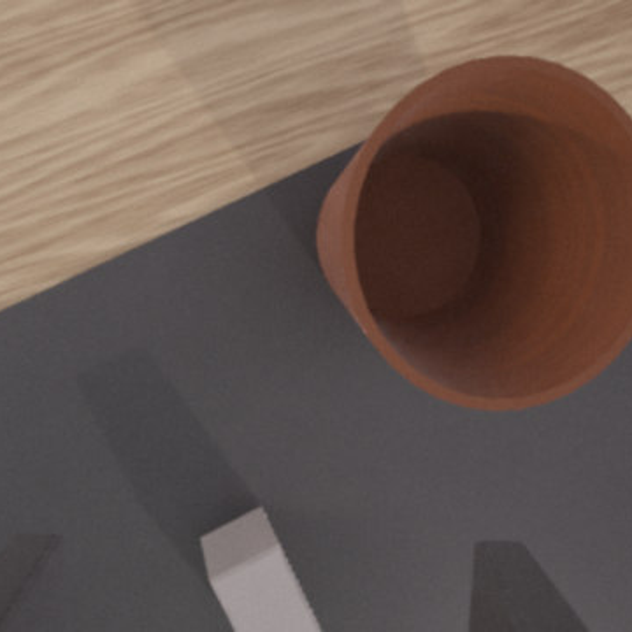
<question>Right or left: which way to slide the gripper toward the cup located at <499, 232>? Use a full sentence.</question>
<answer>To reach the cup located at <499, 232>, the hand has to go right.</answer>
<question>fingertips to the cup located at <499, 232>, forward component along the approach axis only? Use a full sentence.</question>
<answer>Along the gripper's pointing direction, the cup located at <499, 232> lies ahead of the fingertips by 149 mm.</answer>
<question>Which horizontal and vertical shift centers the end effector on the surface at <420, 195>? Use a full sentence.</question>
<answer>In the wrist camera view, aligning the jaws with the surface at <420, 195> takes a move of 46 mm to the right and 47 mm up.</answer>
<question>With 60 mm more along my pointing direction, would I still be short of the block located at <255, 578>? Yes or no?</question>
<answer>Yes.</answer>
<question>Sideways, where's the block located at <255, 578> compared to the fingertips? Use a full sentence.</question>
<answer>Taken left-right from the claw, the block located at <255, 578> is located 8 mm to the left.</answer>
<question>Estimate the straight-line distance from the gripper tips to the surface at <596, 430>. Use a full sentence.</question>
<answer>From the end effector fingertips to the surface at <596, 430> it is 206 mm.</answer>
<question>My hand camera: how far up or down to the cup located at <499, 232> from my aim? Use a full sentence.</question>
<answer>In the end effector frame, the vertical misalignment between the approach axis and the cup located at <499, 232> is 35 mm up.</answer>
